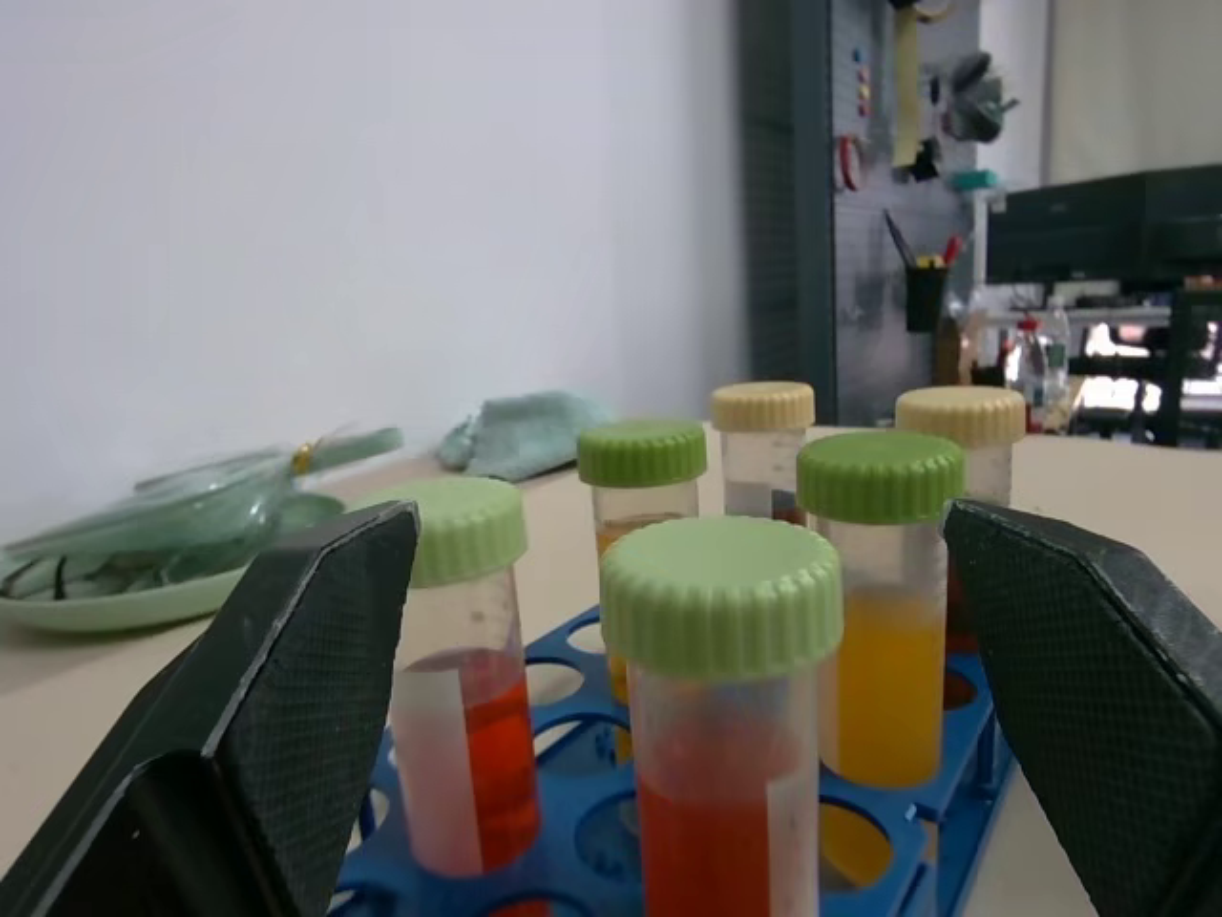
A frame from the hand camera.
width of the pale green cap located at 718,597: 3.3 cm
